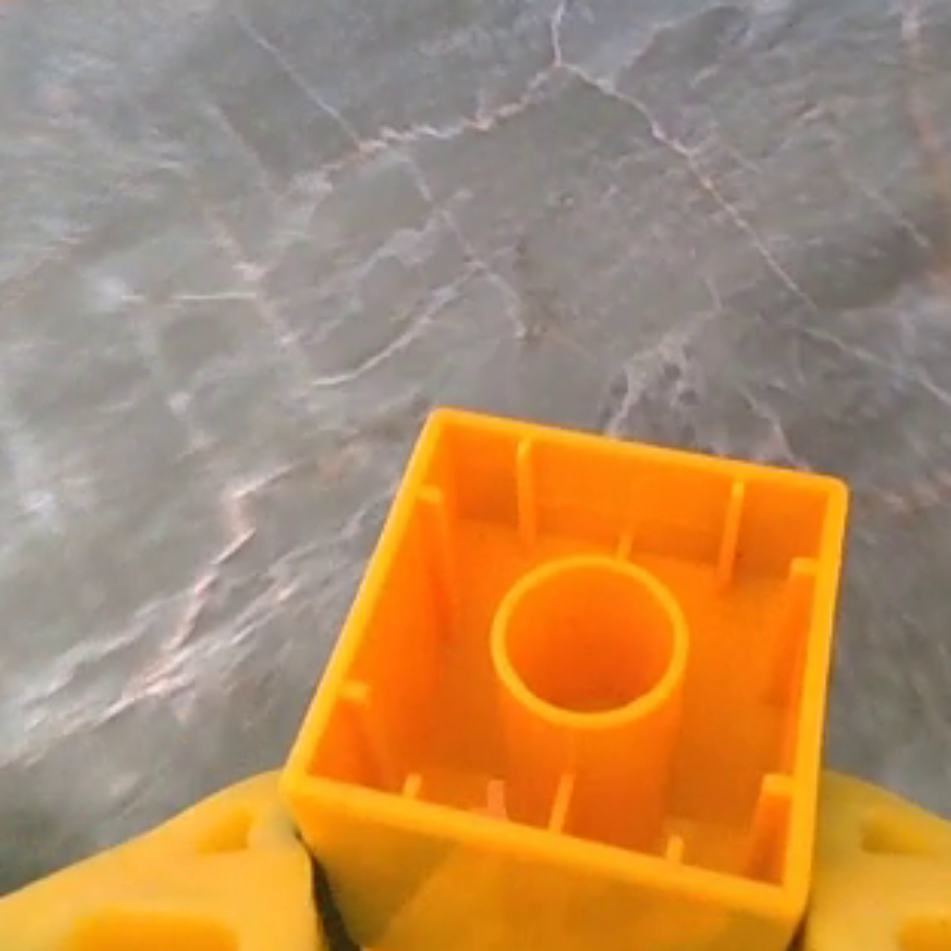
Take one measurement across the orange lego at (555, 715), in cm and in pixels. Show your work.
Physical size ≈ 3.2 cm
Edge pixels: (327, 675), (819, 763)
Apparent size = √((819 − 327)² + (763 − 675)²) = 500 px
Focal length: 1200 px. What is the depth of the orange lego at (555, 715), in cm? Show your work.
Distance = focal length × physical size ÷ apparent size = 1200 × 3.2 ÷ 500 = 7.7 cm
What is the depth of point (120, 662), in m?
0.134
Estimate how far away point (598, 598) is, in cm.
8.5
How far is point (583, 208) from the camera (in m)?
0.119
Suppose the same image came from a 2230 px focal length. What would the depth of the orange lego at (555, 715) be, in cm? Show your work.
Distance = focal length × physical size ÷ apparent size = 2230 × 3.2 ÷ 500 = 14.3 cm
